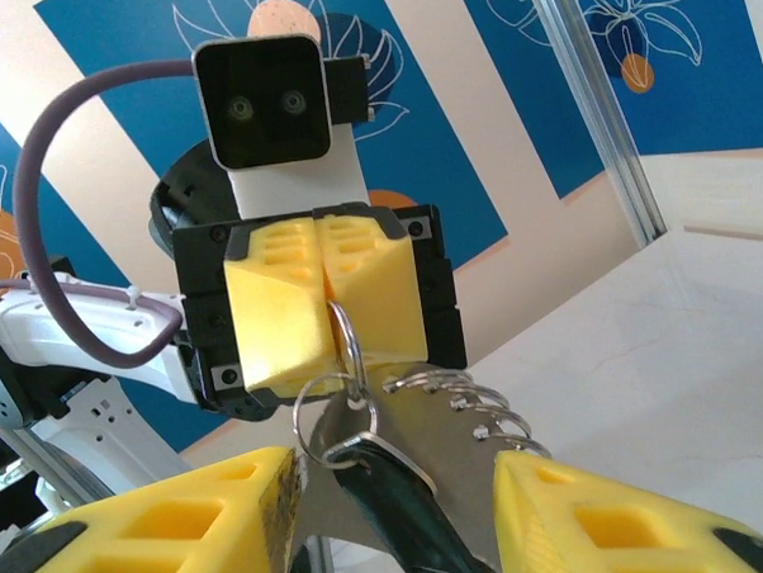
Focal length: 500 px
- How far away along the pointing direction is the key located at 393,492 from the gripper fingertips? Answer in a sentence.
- Projected onto the approach axis, the distance from the fingertips to the key located at 393,492 comes to 0.006m.
